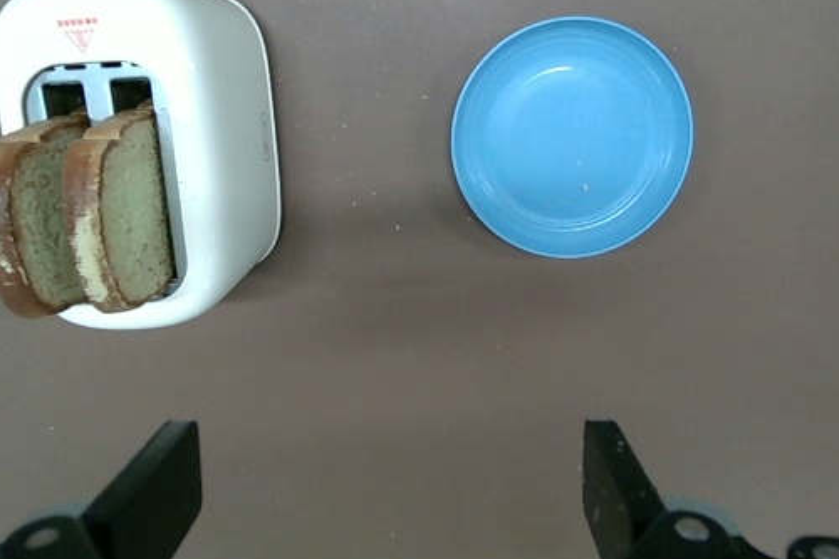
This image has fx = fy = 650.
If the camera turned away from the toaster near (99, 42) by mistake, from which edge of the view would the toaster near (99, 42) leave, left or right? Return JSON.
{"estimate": "left"}
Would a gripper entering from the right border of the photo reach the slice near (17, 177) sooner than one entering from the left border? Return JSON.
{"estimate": "no"}
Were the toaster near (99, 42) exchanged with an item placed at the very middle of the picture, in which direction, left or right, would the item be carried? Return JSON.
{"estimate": "left"}
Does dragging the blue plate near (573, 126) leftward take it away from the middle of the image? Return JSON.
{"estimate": "no"}
